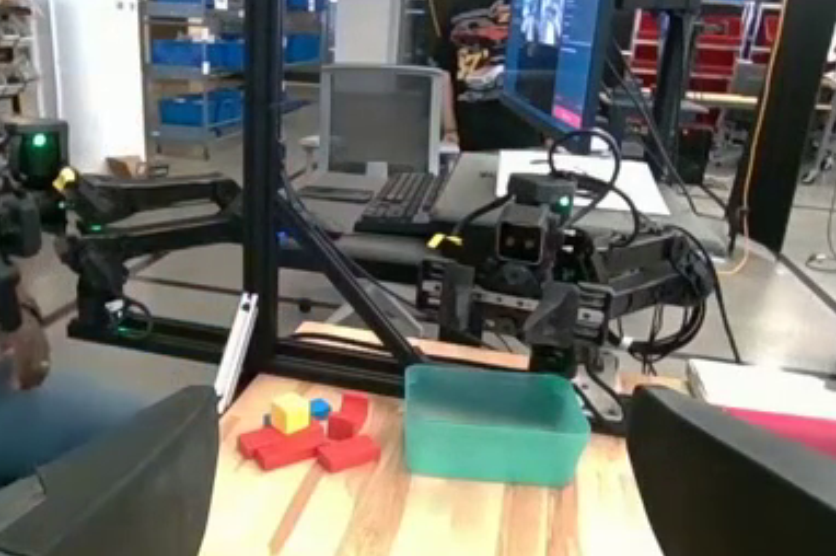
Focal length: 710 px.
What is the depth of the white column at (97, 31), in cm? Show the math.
Physical size ≈ 48.4 cm
Edge pixels: (39, 36), (138, 29)
Apparent size = sqrt((138 - 39)^2 + (36 - 29)^2) = 99 px
Depth = focal length * physical size / apparent size = 710 * 48.4 / 99 = 347.1 cm
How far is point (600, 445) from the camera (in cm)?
79.4
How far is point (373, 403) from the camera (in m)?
0.852
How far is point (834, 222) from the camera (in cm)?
482.7
